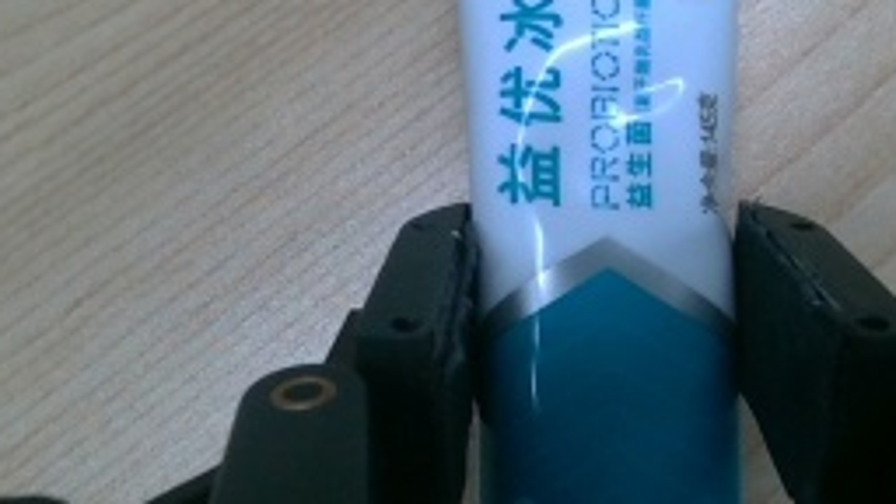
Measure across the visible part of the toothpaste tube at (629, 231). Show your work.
Actual size: about 2.8 cm
Edge pixels: (477, 231), (726, 231)
Size in pixels = 726 - 477 = 249 px
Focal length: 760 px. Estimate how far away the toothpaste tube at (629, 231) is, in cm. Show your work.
Depth = focal length * actual size / size in pixels = 760 * 2.8 / 249 = 8.5 cm
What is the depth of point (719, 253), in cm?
8.5
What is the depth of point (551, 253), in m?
0.082
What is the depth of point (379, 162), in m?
0.117
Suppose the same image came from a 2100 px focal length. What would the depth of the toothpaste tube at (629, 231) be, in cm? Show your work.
Depth = focal length * actual size / size in pixels = 2100 * 2.8 / 249 = 23.6 cm
